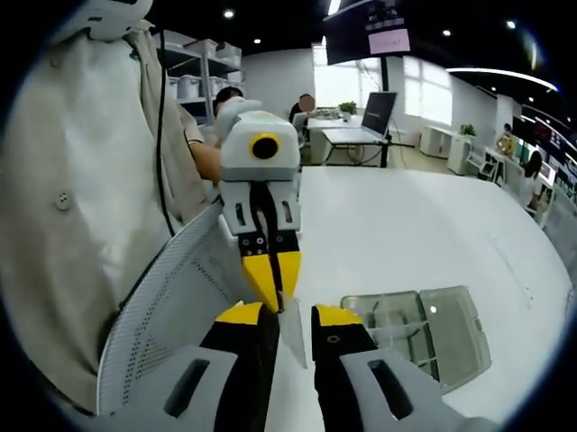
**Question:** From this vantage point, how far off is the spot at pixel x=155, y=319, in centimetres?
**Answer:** 13.4 centimetres.

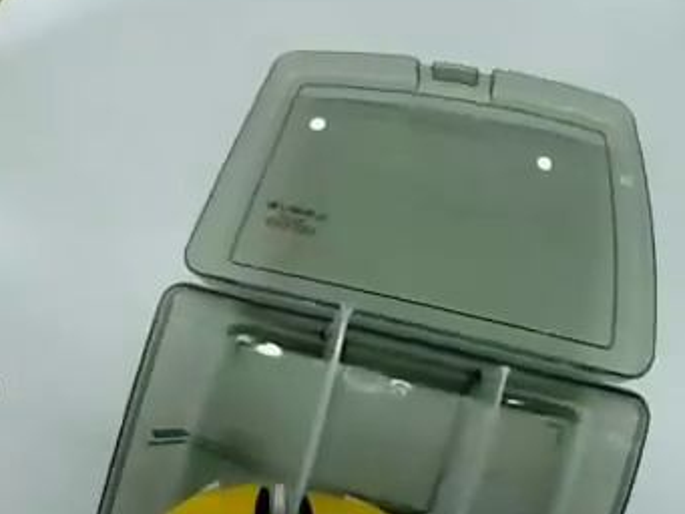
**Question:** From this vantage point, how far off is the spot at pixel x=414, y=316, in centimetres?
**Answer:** 12.9 centimetres.

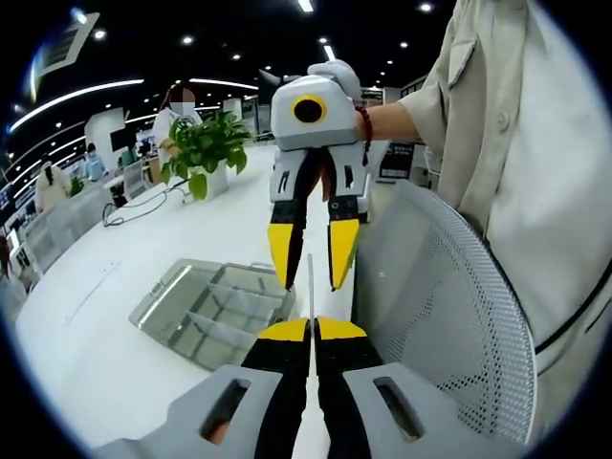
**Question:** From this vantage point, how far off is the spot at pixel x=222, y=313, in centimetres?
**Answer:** 25.9 centimetres.

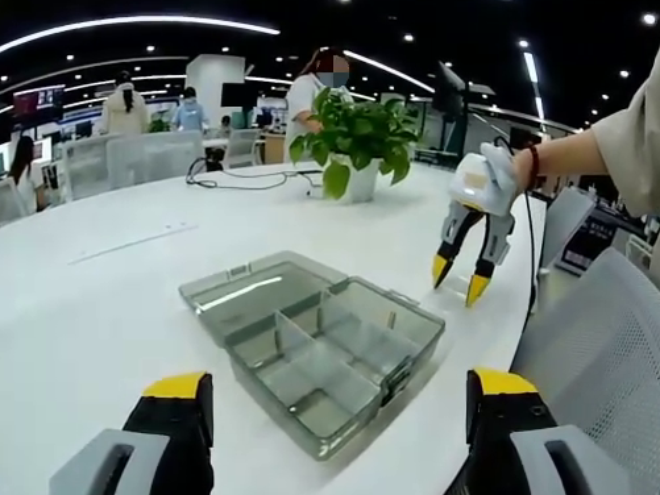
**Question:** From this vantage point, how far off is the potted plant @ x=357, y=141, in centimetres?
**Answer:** 66.4 centimetres.

